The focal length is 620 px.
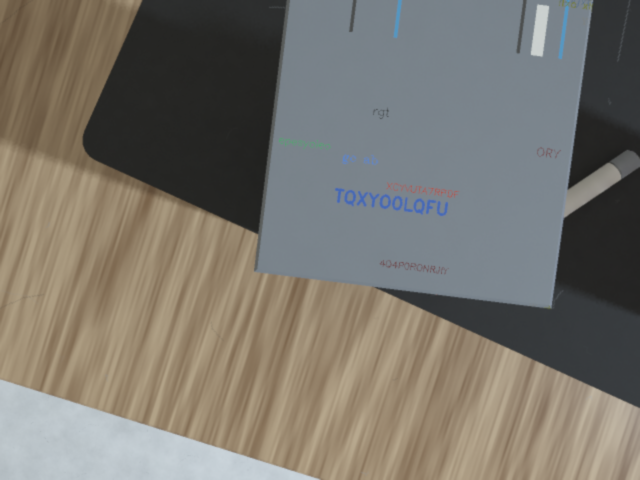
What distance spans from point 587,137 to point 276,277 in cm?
18.8

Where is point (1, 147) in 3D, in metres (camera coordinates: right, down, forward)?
(-0.175, -0.051, 0.340)

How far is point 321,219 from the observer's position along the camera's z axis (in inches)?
5.63

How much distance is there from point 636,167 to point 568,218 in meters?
0.044

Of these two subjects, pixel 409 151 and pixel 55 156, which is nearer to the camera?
pixel 409 151

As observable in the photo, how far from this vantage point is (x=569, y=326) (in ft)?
1.132

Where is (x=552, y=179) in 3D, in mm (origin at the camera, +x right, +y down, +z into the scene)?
(54, -14, 143)

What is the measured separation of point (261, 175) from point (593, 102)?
0.615 ft

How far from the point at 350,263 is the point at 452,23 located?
0.196 ft

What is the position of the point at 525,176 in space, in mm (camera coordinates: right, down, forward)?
(47, -15, 143)

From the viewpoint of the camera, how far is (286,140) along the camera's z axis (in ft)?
0.467

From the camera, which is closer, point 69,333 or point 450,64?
point 450,64

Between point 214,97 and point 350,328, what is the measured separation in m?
0.148

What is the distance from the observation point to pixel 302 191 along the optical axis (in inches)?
5.62

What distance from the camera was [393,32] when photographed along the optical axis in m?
0.142

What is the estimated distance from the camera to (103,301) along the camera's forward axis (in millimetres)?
343

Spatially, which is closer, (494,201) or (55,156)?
(494,201)

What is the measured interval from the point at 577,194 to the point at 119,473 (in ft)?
3.779

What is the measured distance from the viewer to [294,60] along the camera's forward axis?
0.465ft

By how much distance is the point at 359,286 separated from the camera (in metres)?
0.344

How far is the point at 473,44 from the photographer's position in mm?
142
